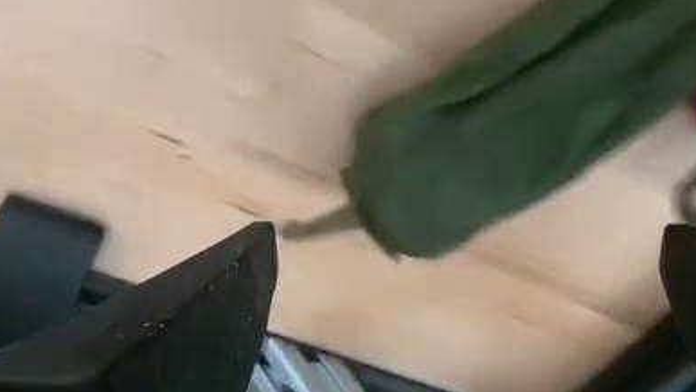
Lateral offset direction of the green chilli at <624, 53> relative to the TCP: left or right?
Right.
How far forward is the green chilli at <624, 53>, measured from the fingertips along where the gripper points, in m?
About 0.014 m.
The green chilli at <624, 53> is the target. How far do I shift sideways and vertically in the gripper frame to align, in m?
0.028 m right and 0.034 m up.
